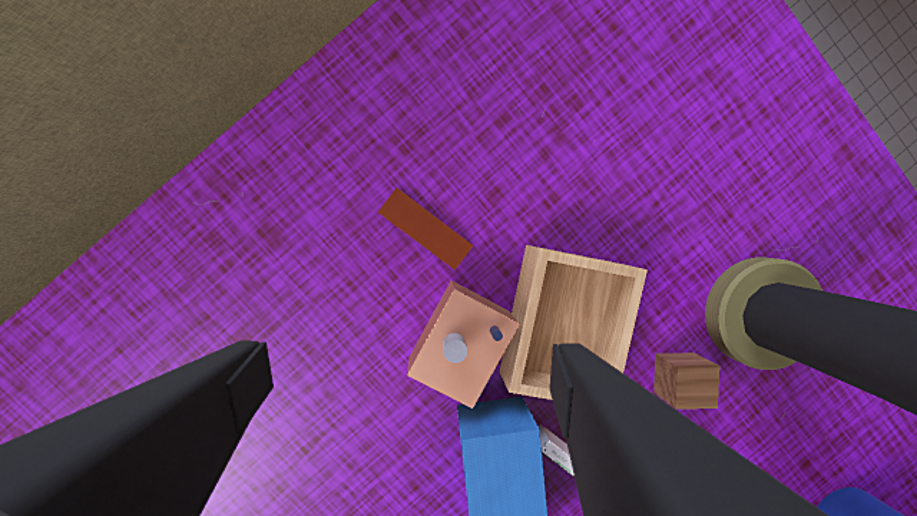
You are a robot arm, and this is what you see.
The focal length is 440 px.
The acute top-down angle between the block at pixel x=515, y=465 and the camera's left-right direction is 84 degrees.
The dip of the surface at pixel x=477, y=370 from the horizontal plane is 0 degrees.
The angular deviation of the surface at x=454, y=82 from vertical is 90 degrees.
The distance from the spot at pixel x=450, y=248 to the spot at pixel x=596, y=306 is 13 cm.
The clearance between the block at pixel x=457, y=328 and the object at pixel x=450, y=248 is 1 cm.
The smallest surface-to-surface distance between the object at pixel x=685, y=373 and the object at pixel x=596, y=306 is 5 cm.
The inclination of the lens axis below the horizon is 84 degrees.
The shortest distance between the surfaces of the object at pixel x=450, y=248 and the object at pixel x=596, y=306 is 4 cm.
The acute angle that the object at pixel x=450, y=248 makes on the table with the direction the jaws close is 37 degrees.
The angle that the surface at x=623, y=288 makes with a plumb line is 0 degrees.
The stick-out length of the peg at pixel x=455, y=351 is 2 cm.
